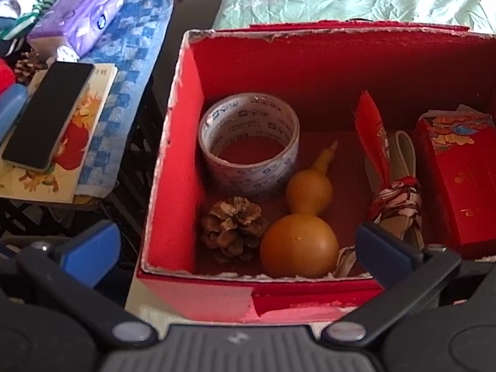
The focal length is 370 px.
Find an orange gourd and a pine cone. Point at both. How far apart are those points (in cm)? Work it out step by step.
Orange gourd: pixel (301, 232), depth ≈ 24.7 cm
Pine cone: pixel (233, 227), depth ≈ 26.5 cm
Gap in the image plane ≈ 4.8 cm
Depth gap = 26.5 - 24.7 = 1.8 cm
Straight-line distance = √(gap in the image plane² + depth gap²) = √(4.8² + 1.8²) = 5.1 cm
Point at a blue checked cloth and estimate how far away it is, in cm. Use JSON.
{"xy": [132, 65], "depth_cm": 48.1}
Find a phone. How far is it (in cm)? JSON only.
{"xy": [49, 114], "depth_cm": 41.6}
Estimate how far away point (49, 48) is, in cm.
48.7
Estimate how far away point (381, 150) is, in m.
0.280
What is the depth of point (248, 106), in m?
0.335
